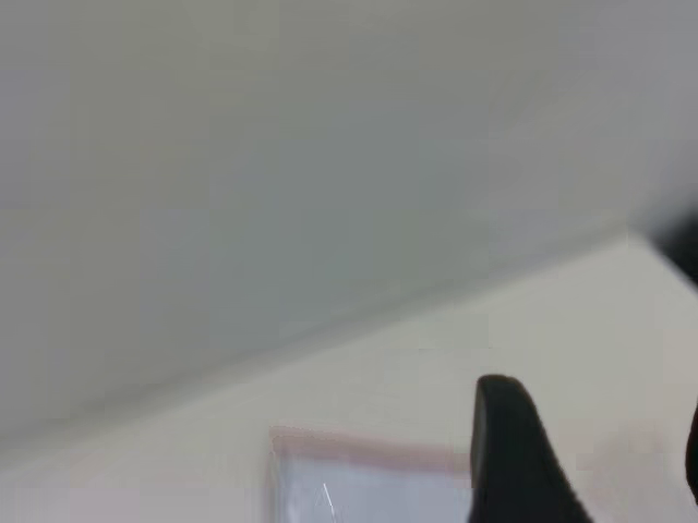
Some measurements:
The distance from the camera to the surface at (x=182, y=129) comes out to 21.7 inches.
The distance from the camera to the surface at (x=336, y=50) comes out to 22.3 inches.
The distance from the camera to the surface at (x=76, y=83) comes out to 19.0 inches.
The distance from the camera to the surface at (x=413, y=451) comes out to 32.3 inches.
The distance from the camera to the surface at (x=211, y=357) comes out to 32.2 inches.
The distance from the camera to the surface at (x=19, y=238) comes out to 21.9 inches.
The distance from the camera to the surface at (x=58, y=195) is 21.4 inches.
